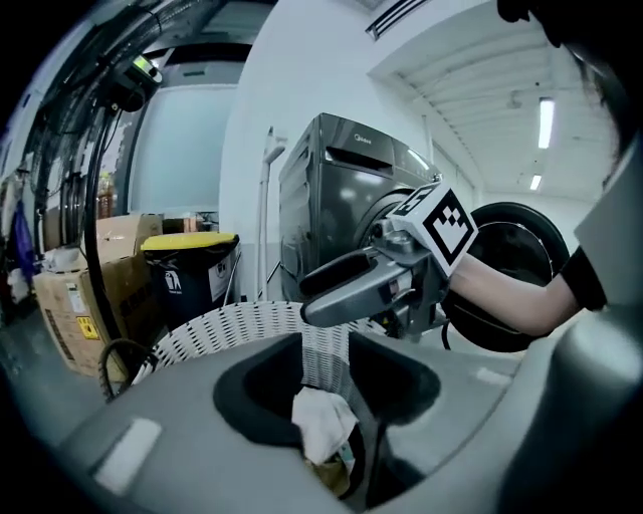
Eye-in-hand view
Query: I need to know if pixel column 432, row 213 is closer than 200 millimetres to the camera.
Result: yes
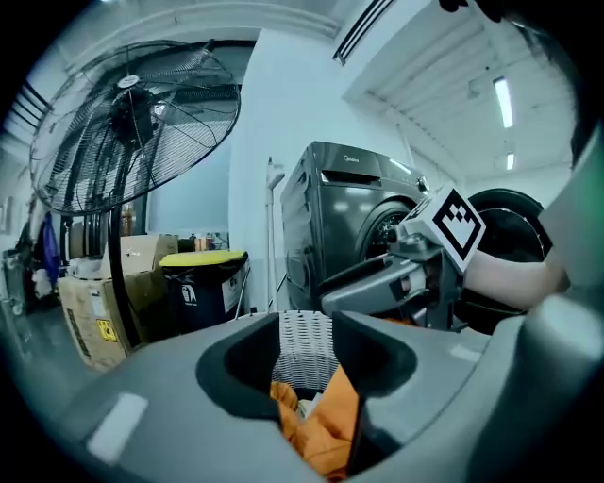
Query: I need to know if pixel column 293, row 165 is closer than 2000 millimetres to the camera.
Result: yes
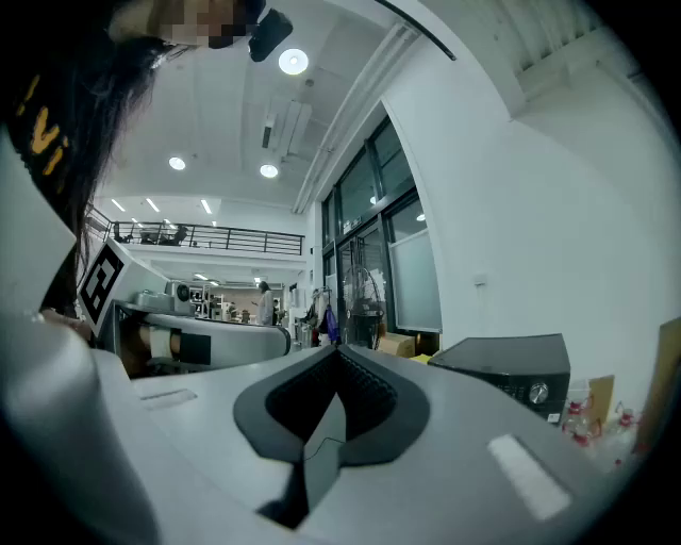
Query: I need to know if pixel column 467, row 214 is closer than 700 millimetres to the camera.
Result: no
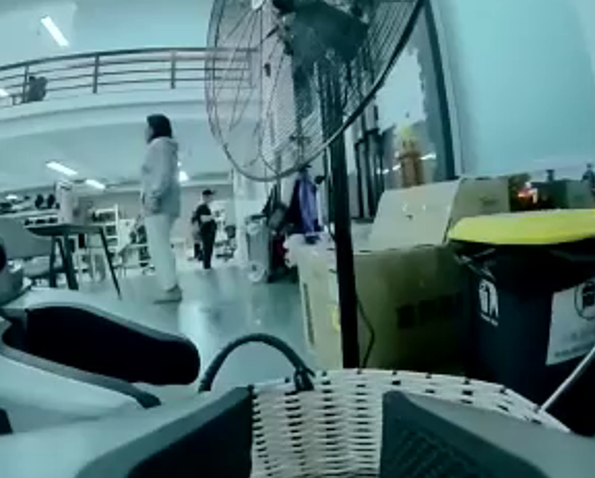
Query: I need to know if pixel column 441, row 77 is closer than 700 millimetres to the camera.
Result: no
